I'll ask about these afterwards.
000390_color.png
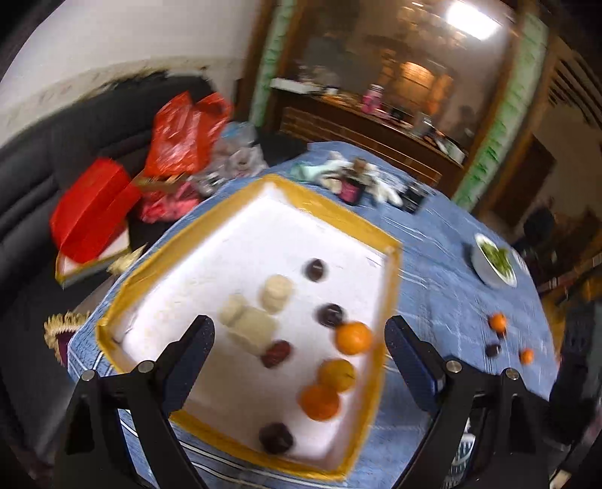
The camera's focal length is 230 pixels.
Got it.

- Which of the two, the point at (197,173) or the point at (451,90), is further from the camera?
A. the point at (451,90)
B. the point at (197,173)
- A.
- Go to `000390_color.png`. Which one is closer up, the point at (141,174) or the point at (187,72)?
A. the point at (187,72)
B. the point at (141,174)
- B.
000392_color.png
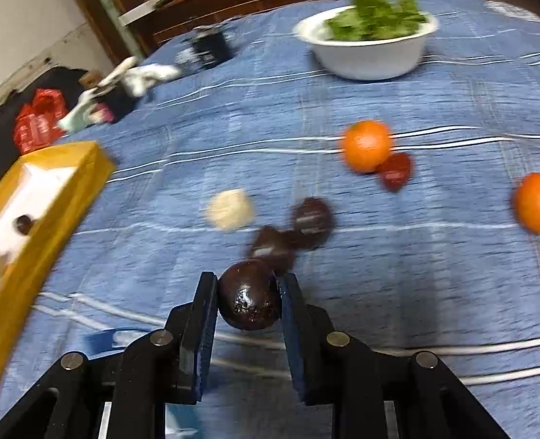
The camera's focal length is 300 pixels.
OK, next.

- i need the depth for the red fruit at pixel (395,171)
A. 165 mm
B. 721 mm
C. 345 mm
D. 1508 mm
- A.
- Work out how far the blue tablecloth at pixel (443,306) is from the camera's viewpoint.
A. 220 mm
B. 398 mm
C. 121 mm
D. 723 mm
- C.
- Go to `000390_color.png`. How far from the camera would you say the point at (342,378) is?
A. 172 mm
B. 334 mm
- A.
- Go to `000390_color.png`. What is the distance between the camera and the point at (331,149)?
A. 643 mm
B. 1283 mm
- A.
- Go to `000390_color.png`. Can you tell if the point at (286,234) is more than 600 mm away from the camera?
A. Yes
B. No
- B.
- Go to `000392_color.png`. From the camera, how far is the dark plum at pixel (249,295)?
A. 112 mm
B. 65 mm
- A.
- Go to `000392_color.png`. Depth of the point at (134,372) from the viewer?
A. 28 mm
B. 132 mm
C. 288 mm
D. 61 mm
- D.
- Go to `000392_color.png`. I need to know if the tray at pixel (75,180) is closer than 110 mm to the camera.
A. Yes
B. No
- B.
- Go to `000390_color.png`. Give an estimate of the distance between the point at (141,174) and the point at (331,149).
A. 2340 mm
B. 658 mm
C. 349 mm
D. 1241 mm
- B.
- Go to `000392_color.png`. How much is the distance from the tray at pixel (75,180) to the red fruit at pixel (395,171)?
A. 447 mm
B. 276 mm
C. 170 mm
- B.
